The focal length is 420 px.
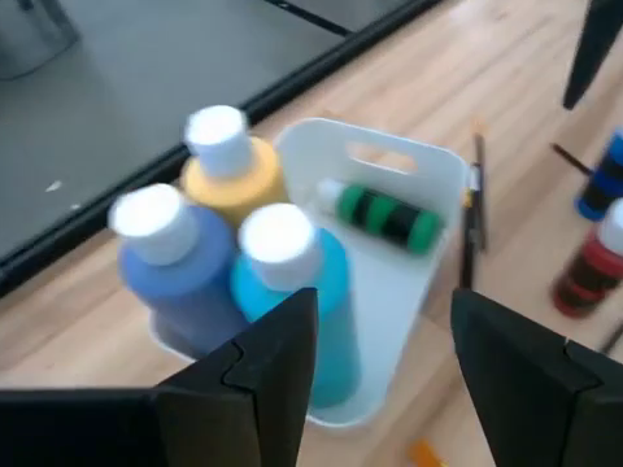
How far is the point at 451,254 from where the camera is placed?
32.9 centimetres

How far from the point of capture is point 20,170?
5.788ft

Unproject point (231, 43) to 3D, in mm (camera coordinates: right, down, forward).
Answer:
(-397, -956, 2156)

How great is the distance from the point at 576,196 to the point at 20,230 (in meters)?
1.760

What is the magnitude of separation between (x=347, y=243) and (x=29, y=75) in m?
2.436

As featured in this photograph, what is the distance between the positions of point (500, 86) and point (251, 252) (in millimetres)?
407

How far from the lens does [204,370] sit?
0.067 m

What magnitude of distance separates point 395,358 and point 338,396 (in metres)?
0.054

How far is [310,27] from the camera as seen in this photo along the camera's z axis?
216.1cm

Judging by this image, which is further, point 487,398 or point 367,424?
point 367,424

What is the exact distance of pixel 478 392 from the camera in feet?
0.282

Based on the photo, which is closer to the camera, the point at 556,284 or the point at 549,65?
the point at 556,284

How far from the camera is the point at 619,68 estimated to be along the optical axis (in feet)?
1.435

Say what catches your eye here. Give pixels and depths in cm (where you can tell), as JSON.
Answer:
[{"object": "white tub", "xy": [425, 279]}, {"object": "green bottle", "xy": [387, 217], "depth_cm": 31.5}]

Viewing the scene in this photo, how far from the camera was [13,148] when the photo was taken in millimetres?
1852

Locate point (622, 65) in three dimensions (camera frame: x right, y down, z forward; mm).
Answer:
(349, -189, 440)

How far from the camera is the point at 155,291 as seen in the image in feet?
0.594

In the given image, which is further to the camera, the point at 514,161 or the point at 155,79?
the point at 155,79
